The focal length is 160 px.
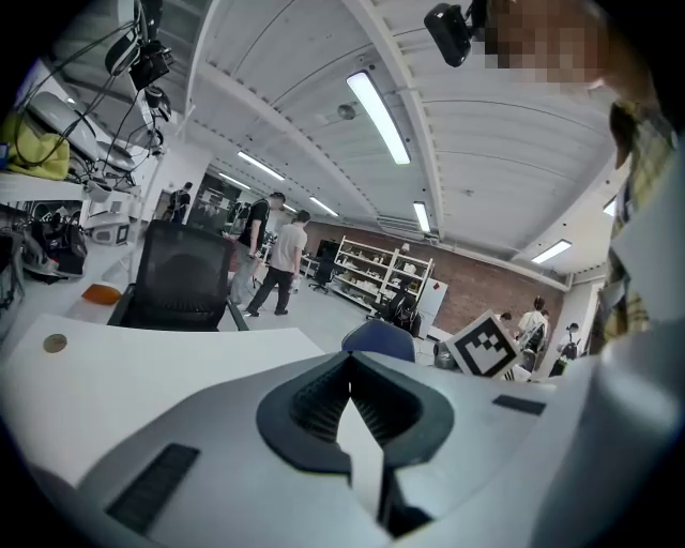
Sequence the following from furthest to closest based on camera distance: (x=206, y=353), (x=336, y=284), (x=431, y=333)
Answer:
(x=336, y=284)
(x=431, y=333)
(x=206, y=353)

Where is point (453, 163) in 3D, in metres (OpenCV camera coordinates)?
(1.481, -1.506, 1.730)

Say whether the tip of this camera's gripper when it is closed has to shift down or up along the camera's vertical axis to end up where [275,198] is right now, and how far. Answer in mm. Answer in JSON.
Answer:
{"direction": "up", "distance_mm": 1071}

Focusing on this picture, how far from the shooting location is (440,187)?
235.3 centimetres

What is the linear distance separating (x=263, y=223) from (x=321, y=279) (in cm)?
339.1

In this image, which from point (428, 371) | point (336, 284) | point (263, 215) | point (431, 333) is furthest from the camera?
point (336, 284)

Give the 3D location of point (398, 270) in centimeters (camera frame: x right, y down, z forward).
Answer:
(145.9, -6.4, 431.1)

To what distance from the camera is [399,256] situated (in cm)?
437.4

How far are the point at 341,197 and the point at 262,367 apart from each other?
473.5 centimetres

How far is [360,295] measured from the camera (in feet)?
15.868

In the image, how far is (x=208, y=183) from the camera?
3838mm

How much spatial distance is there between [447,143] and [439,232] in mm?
2623

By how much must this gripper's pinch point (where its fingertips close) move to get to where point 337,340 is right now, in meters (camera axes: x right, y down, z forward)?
(-0.126, 0.992, 2.248)

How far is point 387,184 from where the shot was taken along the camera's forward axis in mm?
2990

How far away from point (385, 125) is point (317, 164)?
2226 millimetres

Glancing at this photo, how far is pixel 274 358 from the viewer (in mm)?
401

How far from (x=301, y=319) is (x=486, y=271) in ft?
15.187

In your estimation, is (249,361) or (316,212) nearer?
(249,361)

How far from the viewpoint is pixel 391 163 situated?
7.630 ft

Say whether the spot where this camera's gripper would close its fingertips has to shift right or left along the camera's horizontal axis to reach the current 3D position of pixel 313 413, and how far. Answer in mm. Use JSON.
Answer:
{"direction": "left", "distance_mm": 24}

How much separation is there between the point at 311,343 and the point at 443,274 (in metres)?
4.508

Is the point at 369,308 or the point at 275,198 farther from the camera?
the point at 369,308

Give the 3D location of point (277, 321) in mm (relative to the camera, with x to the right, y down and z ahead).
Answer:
(-966, 702, 2160)

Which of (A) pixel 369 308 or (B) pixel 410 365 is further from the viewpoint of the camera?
(A) pixel 369 308

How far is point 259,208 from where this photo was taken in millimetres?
1770

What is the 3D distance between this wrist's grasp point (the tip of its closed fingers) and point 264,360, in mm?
392

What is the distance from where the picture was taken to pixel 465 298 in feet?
12.172
